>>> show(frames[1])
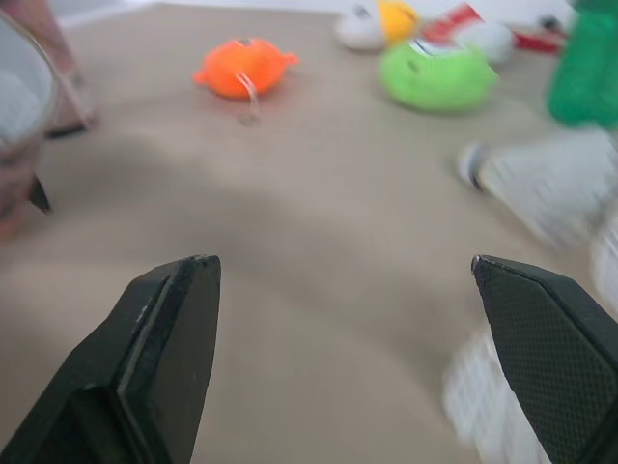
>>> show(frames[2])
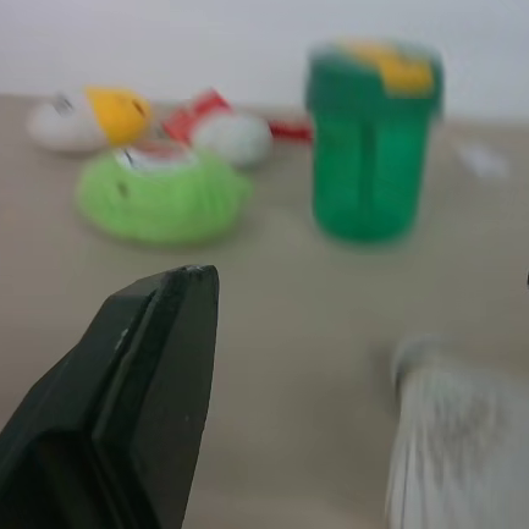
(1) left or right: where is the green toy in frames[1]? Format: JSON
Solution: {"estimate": "right"}
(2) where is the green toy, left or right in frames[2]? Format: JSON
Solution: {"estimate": "left"}
